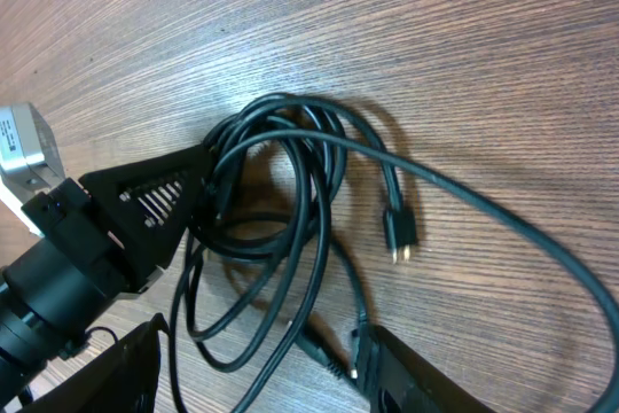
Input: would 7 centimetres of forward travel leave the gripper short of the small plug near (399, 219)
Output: Yep.
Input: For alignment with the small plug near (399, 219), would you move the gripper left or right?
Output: Pretty sure it's right.
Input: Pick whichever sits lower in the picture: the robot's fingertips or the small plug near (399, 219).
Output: In the picture, the robot's fingertips appear lower than the small plug near (399, 219).
